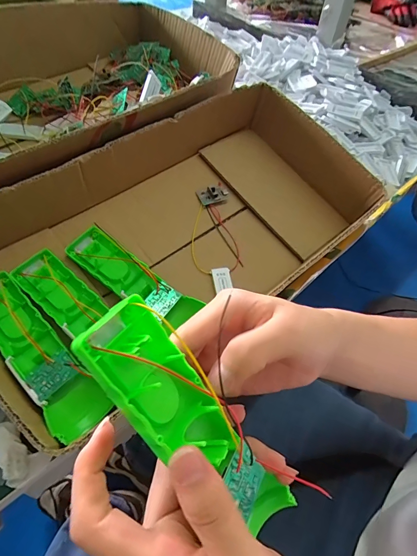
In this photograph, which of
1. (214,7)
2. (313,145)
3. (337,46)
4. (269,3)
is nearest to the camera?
(313,145)

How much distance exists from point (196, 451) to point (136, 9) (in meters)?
0.592

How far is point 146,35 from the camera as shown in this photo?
51.9cm

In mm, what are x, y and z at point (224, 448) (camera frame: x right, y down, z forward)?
(8, 86, 169)

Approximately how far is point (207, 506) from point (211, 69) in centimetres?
50.1

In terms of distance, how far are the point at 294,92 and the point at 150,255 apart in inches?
16.92

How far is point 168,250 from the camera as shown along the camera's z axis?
38.5 cm

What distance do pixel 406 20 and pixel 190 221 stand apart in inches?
49.43

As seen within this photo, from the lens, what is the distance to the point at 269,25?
762 mm

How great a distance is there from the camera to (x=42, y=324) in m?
0.298

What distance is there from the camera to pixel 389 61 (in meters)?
0.920

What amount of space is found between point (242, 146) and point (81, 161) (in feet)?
0.729

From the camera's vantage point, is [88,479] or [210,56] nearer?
[88,479]

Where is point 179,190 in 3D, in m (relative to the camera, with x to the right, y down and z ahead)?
(-0.035, -0.108, 0.412)

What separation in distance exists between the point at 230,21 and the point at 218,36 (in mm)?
144

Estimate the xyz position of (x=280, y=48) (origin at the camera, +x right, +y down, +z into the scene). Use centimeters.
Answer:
(14.0, -44.9, 65.5)

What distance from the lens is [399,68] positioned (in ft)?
2.928

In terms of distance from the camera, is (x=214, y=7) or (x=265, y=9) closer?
(x=214, y=7)

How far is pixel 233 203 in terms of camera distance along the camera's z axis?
41.7cm

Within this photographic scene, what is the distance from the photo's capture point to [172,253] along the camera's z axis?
1.262 ft

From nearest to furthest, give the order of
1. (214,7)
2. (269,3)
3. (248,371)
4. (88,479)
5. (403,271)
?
1. (88,479)
2. (248,371)
3. (214,7)
4. (269,3)
5. (403,271)

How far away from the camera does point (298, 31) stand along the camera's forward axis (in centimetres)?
69.5

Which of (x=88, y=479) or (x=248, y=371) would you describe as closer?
(x=88, y=479)
